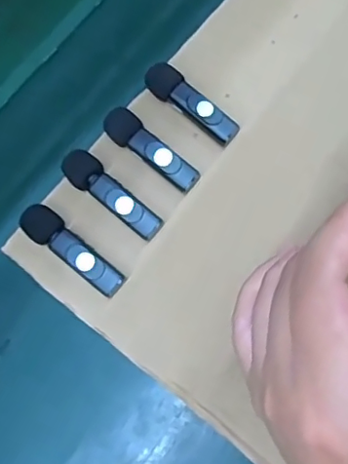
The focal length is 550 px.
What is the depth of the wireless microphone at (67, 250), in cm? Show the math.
Opposite edges: (24, 210), (118, 288)
Actual span across the line of sight ≈ 7.0 cm
Span in the image = √((118 − 24)² + (288 − 210)²) = 122 px
Distance from the camera = focal length × actual span ÷ span in the image = 550 × 7.0 ÷ 122 = 31.6 cm
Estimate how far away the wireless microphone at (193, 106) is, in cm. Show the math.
Opposite edges: (149, 69), (231, 139)
Actual span across the line of sight ≈ 6.6 cm
Span in the image = √((231 − 149)² + (139 − 69)²) = 108 px
Distance from the camera = focal length × actual span ÷ span in the image = 550 × 6.6 ÷ 108 = 33.6 cm
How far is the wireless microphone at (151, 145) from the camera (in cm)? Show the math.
Opposite edges: (108, 113), (191, 188)
Actual span across the line of sight ≈ 6.7 cm
Span in the image = √((191 − 108)² + (188 − 113)²) = 112 px
Distance from the camera = focal length × actual span ÷ span in the image = 550 × 6.7 ÷ 112 = 32.9 cm
